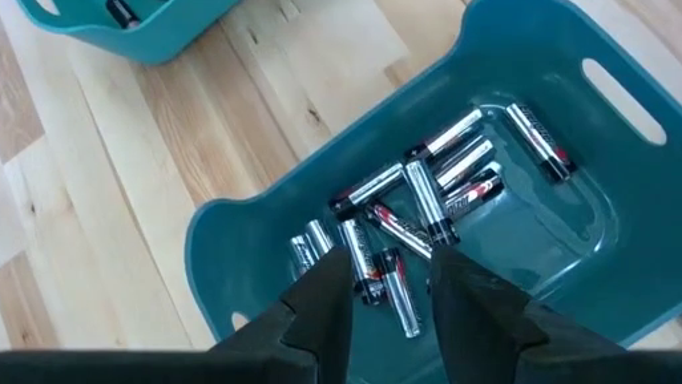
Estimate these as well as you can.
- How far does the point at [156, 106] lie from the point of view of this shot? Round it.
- 12 inches
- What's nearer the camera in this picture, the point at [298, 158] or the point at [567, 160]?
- the point at [567, 160]
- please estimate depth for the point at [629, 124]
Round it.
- 7 inches
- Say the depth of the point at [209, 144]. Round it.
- 12 inches
